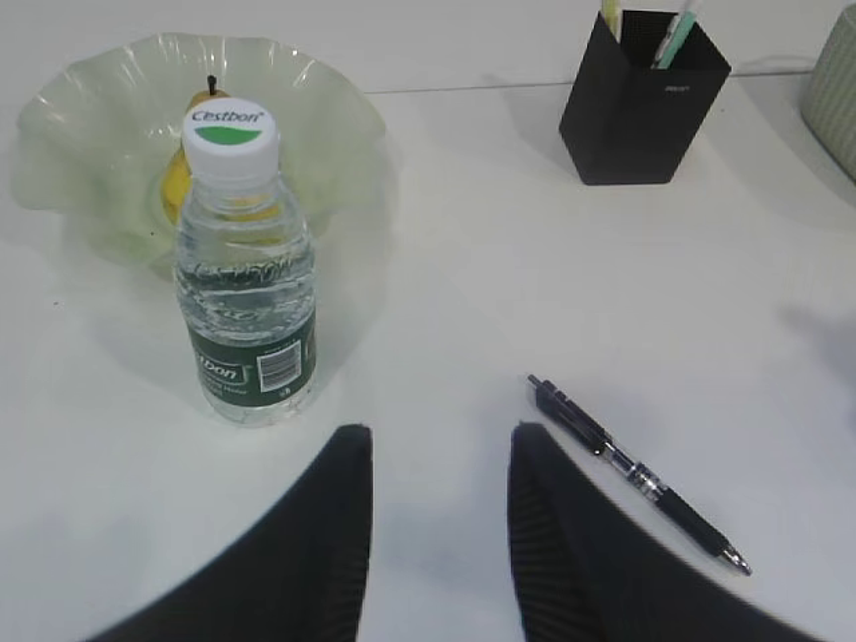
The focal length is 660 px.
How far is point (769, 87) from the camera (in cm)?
63.3
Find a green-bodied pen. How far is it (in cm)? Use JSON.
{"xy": [682, 26], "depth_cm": 47.4}
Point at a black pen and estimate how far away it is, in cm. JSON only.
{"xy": [554, 404], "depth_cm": 37.2}
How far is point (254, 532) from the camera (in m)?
0.083
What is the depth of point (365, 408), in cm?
36.5
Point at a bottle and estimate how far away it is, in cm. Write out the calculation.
Pixel: (245, 261)
Edges: (177, 261), (313, 261)
Size in the image = 313 − 177 = 136 px
Actual size ≈ 5.3 cm
Depth = focal length × actual size ÷ size in the image = 660 × 5.3 ÷ 136 = 25.7 cm
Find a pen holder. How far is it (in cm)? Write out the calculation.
Pixel: (634, 117)
Edges: (576, 80), (701, 124)
Size in the image = √((701 − 576)² + (124 − 80)²) = 133 px
Actual size ≈ 9.6 cm
Depth = focal length × actual size ÷ size in the image = 660 × 9.6 ÷ 133 = 47.6 cm
